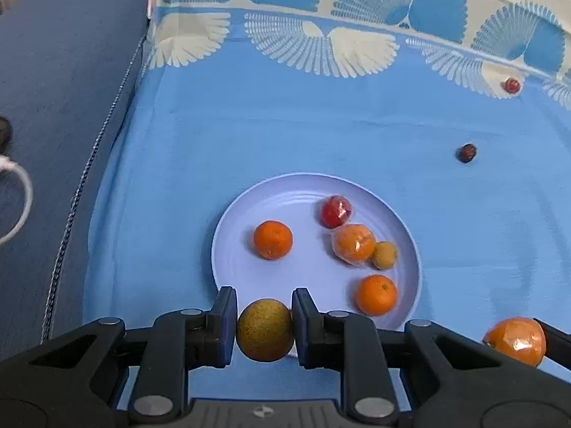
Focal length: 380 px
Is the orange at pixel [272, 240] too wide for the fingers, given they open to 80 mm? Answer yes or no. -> no
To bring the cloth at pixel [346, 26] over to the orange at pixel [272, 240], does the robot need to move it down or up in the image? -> down
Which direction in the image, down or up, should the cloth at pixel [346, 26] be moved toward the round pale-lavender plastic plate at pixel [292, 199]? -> down
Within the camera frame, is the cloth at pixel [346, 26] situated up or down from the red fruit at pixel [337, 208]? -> up
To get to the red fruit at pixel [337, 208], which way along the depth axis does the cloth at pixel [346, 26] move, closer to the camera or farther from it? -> closer
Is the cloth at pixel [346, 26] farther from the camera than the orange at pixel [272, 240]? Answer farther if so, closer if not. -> farther
